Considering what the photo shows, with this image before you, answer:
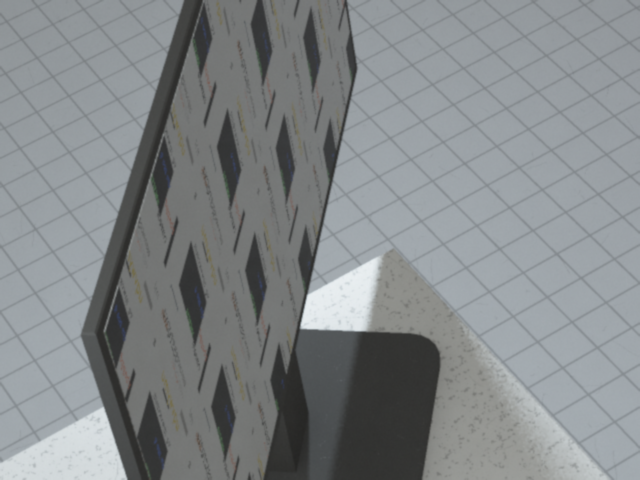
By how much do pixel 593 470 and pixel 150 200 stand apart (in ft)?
1.727

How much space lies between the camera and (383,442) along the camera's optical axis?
1550mm

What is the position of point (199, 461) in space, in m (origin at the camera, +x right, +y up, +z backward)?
(-0.070, -0.128, -1.234)

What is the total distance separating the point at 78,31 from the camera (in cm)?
300.6

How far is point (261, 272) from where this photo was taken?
4.496 ft

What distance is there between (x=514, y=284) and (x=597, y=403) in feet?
0.687

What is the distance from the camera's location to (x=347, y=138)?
2.788 metres

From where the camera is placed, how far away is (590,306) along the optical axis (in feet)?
8.328

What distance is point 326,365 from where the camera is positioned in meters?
1.606

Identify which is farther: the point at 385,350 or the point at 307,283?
the point at 385,350

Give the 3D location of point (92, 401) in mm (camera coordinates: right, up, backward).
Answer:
(-270, -192, -2537)

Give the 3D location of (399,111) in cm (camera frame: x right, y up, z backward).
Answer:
(10.5, 16.9, -281.0)

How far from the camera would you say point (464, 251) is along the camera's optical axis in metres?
2.625

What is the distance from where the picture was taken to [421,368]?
1592mm

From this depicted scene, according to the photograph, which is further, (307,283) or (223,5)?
(307,283)

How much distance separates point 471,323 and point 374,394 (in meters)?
0.973

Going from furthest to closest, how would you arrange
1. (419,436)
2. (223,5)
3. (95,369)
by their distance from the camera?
1. (419,436)
2. (223,5)
3. (95,369)

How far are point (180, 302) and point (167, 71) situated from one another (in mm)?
128

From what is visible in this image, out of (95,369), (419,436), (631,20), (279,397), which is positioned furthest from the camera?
(631,20)

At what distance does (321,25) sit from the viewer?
152.8 centimetres

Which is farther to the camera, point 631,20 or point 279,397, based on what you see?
point 631,20

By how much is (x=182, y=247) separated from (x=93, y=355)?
0.488ft

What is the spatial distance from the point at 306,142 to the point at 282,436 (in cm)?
20.9
